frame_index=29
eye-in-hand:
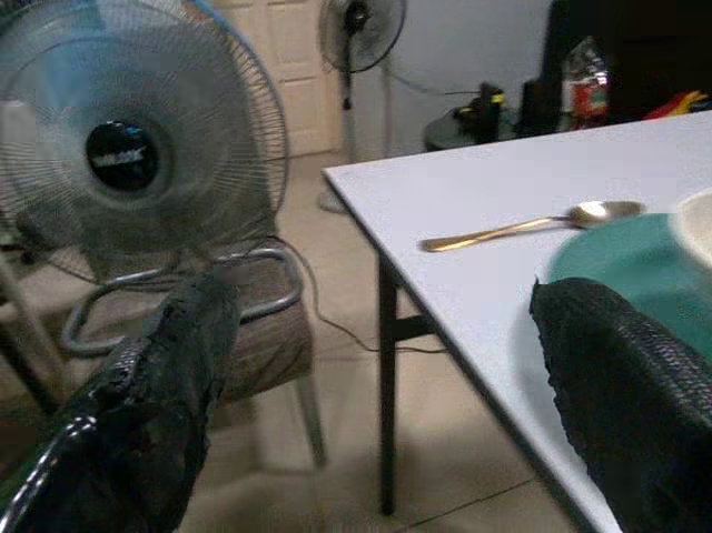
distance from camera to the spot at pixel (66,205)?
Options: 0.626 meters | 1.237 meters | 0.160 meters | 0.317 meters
0.626 meters
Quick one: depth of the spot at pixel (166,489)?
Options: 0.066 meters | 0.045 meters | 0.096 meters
0.066 meters
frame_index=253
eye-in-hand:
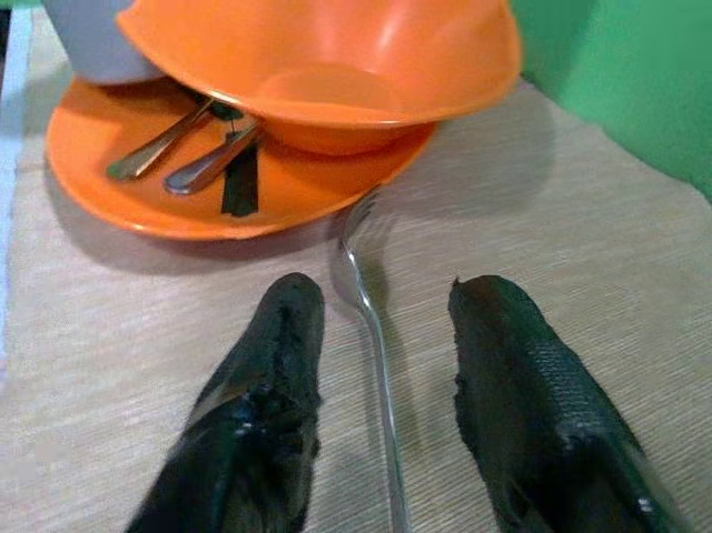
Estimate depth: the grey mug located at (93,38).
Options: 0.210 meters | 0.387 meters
0.210 meters
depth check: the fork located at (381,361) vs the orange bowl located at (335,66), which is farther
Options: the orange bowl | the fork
the orange bowl
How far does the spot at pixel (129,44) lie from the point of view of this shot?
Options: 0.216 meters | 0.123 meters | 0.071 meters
0.216 meters
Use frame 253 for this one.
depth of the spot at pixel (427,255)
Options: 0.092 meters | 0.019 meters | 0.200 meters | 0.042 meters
0.200 meters
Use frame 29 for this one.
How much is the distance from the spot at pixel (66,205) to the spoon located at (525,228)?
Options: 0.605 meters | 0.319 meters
0.605 meters
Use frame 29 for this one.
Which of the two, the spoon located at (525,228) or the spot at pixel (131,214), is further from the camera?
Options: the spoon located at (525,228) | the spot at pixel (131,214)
the spot at pixel (131,214)
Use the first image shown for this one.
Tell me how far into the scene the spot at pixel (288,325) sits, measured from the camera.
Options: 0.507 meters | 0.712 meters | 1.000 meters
0.712 meters
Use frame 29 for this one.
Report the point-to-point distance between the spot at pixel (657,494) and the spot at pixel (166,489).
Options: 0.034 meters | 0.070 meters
0.070 meters
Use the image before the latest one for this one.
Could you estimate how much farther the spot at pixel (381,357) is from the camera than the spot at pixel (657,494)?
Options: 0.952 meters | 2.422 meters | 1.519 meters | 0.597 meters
0.597 meters
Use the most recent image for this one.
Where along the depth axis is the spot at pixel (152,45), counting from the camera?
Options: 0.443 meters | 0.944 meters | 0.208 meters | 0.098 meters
0.208 meters
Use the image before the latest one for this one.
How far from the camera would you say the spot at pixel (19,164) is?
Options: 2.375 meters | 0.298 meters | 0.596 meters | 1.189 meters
0.596 meters
